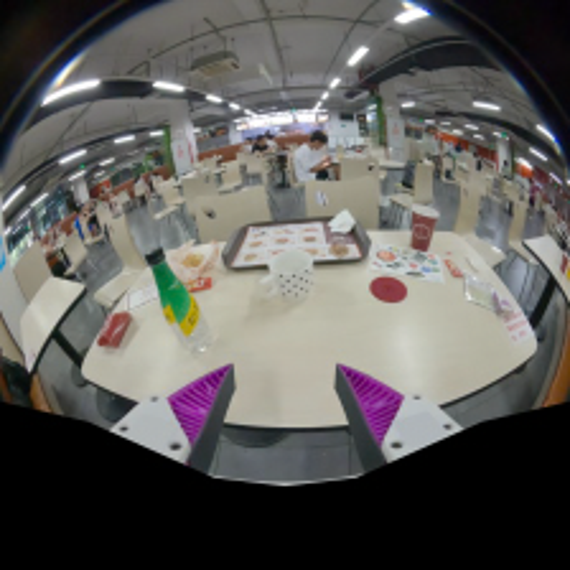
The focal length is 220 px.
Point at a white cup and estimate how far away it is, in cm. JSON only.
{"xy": [291, 276], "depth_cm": 41.6}
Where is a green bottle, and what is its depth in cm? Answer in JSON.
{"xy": [181, 309], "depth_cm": 32.8}
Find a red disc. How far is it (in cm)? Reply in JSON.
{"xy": [388, 288], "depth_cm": 46.7}
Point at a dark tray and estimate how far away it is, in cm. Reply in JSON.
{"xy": [360, 235], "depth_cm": 62.1}
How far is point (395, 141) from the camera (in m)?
4.957
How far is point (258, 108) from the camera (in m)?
5.750
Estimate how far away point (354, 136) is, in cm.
605.9
